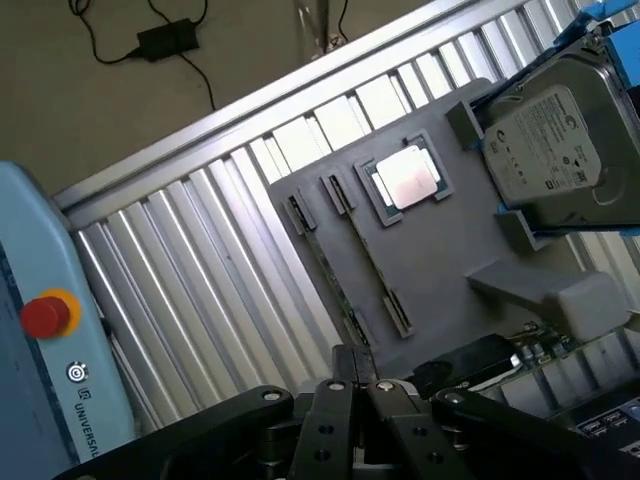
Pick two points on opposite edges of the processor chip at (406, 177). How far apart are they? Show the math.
Physical span ≈ 4.2 cm
Edges: (394, 154), (418, 201)
Span in pixels = sqrt((418 - 394)^2 + (201 - 154)^2) = 53 px
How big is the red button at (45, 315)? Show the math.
Physical span ≈ 2.9 cm
Edges: (45, 297), (45, 338)
Span in pixels = 338 - 297 = 41 px
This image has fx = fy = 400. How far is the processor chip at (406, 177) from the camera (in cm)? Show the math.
Depth = focal length * physical span / span in pixels = 400 * 4.2 / 53 = 31.7 cm
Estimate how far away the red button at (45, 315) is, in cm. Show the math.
Depth = focal length * physical span / span in pixels = 400 * 2.9 / 41 = 28.3 cm
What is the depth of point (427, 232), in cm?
32.9
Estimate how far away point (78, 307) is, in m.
0.299
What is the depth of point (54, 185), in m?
1.183
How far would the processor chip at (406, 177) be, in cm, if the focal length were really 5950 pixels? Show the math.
Depth = focal length * physical span / span in pixels = 5950 * 4.2 / 53 = 471.5 cm
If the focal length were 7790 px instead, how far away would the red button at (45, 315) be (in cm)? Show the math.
Depth = focal length * physical span / span in pixels = 7790 * 2.9 / 41 = 551.0 cm
